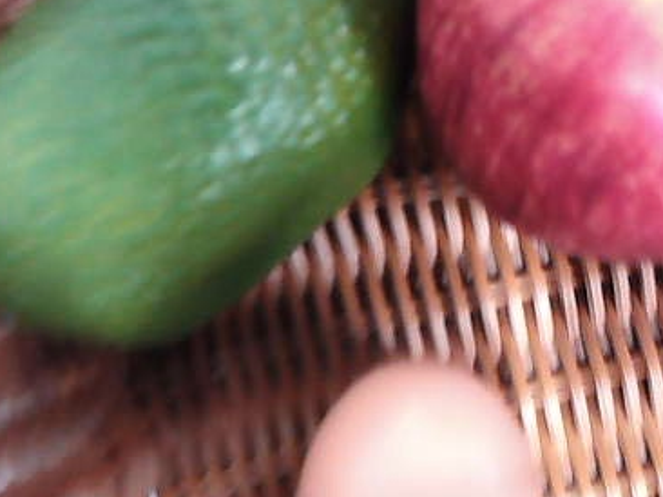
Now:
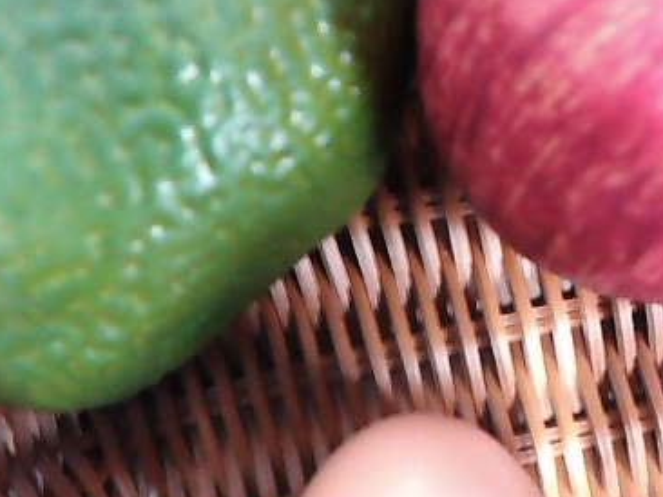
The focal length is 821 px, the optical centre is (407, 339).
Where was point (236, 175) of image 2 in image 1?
[274, 146]
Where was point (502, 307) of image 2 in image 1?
[490, 277]
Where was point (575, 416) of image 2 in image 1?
[553, 373]
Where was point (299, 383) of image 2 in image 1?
[315, 343]
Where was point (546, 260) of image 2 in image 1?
[519, 220]
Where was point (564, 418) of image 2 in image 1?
[543, 375]
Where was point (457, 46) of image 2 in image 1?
[446, 43]
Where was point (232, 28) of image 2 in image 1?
[273, 29]
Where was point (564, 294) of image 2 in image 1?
[543, 266]
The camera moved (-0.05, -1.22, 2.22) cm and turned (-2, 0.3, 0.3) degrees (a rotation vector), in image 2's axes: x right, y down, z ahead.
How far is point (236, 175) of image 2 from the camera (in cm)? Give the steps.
In image 1: (274, 146)
Lens distortion: small
With the camera's turn undone = (274, 146) rotated by (2, -0.3, -0.3) degrees = (267, 116)
Parallax in y = 116 − 175 = -59 px
Pixels from centre = 116 − 339 = -223 px
Depth = (focal length × move down − pixels from centre × move ahead) ÷ parallax = (821 × (-1.22) − (-223) × 2.22) ÷ (-59) = (-1001.62 − (-495.06)) ÷ (-59) = -506.56 ÷ (-59) = 8.6 cm
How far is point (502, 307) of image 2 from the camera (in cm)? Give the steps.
In image 1: (490, 277)
Lens distortion: small
With the camera's turn undone = (490, 277) rotated by (2, -0.3, -0.3) degrees = (486, 248)
Parallax in y = 248 − 307 = -59 px
Pixels from centre = 248 − 339 = -91 px
Depth = (focal length × move down − pixels from centre × move ahead) ÷ parallax = (821 × (-1.22) − (-91) × 2.22) ÷ (-59) = (-1001.62 − (-202.02)) ÷ (-59) = -799.6 ÷ (-59) = 13.6 cm
